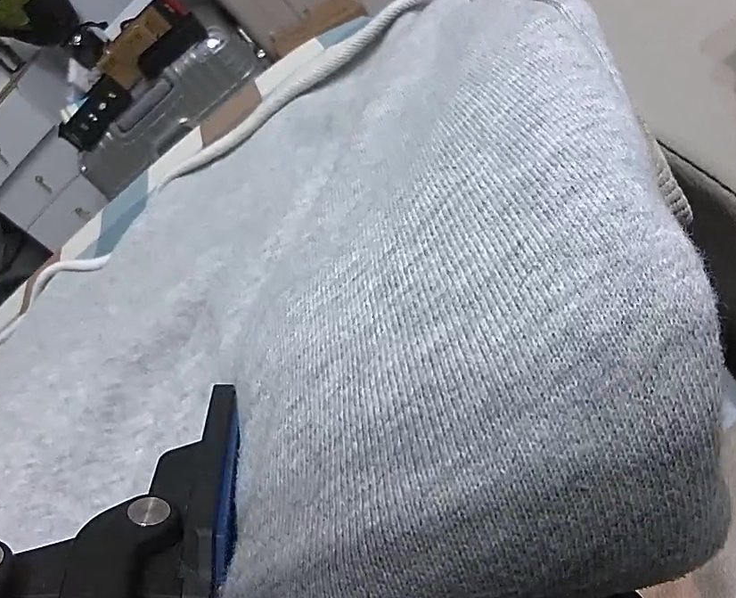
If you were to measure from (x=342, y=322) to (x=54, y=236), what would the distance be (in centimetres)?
173.4

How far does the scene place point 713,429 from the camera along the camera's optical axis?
0.204ft

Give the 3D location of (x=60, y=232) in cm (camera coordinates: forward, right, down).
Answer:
(152.5, -95.5, -20.1)

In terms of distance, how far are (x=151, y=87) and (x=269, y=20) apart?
1.326 ft

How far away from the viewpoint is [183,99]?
1.135 meters

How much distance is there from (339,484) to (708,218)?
11.8 centimetres

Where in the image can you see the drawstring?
(248, 127)

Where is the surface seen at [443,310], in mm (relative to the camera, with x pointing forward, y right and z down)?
(91, 13, 2)

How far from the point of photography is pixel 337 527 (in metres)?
0.076

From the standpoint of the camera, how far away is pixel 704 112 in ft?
0.395

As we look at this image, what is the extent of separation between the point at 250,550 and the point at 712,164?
5.17 inches

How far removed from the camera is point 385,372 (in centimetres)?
9.0

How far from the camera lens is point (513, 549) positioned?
0.066m

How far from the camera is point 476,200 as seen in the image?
101 millimetres

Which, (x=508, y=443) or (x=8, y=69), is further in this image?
(x=8, y=69)

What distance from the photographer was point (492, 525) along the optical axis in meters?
0.068

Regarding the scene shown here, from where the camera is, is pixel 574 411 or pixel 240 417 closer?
pixel 574 411

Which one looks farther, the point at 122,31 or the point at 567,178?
the point at 122,31
